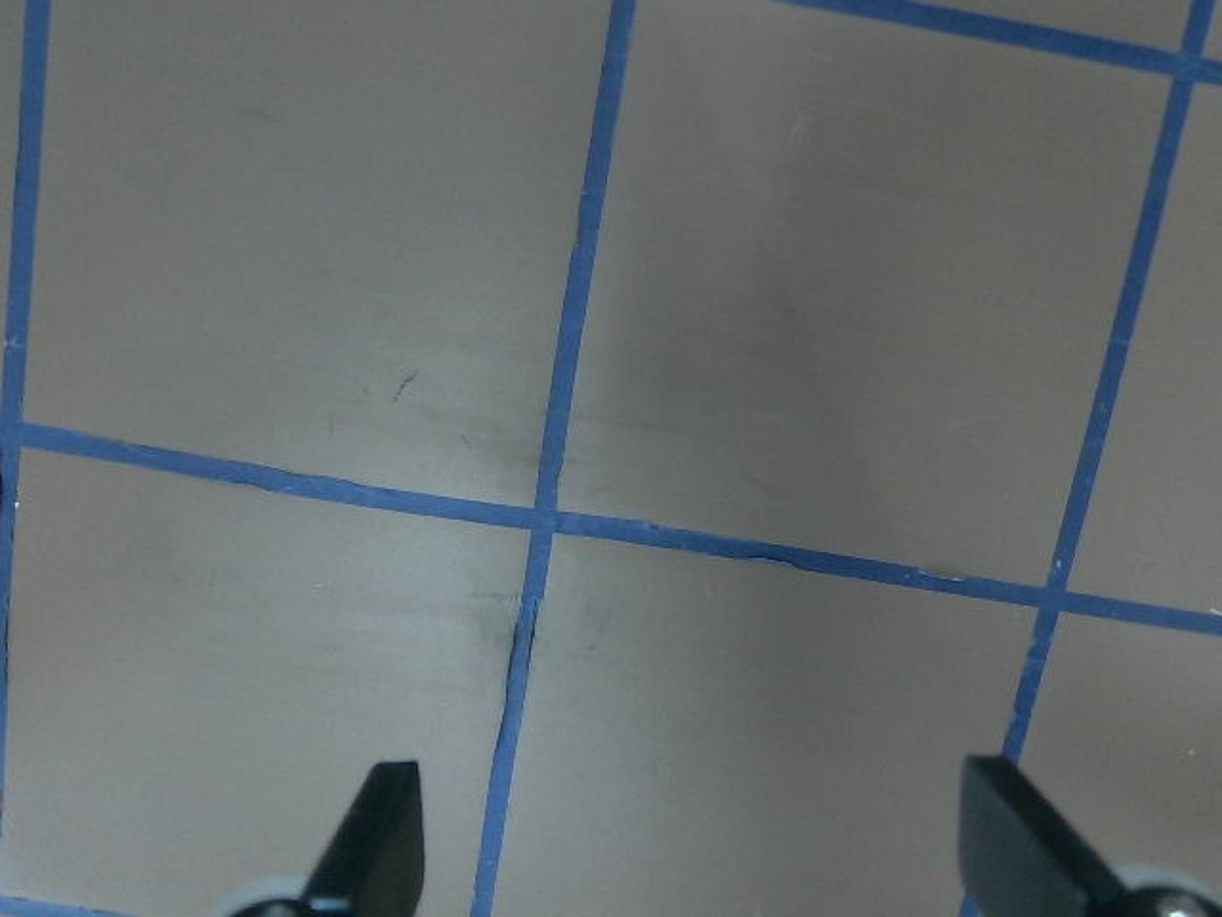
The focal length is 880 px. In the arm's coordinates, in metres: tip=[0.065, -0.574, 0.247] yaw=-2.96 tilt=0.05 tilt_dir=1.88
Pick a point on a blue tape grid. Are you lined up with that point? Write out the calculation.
Blue tape grid: at (545, 520)
Spot straight below the gripper: (639, 502)
Gap right in the picture ≈ -0.043 m
Gap up in the picture ≈ -0.008 m
Picture right, in the arm's axes = (cos(yaw), sin(yaw)) = (cos(-2.96), sin(-2.96)) = (-0.984, -0.181)
Picture up, in the arm's axes = (-sin(yaw), cos(yaw)) = (0.181, -0.984)
Move = gap right × picture right + gap up × picture up = -0.043 × (-0.984, -0.181) + (-0.008) × (0.181, -0.984) = (0.041, 0.016) m
Goal = tip + move = (0.065, -0.574) + (0.041, 0.016) = (0.106, -0.558) m
Length of the move = √(0.041² + 0.016²) = 0.044 m
Lined up (within 0.02 m)? 0.044 ≥ 0.02, so no
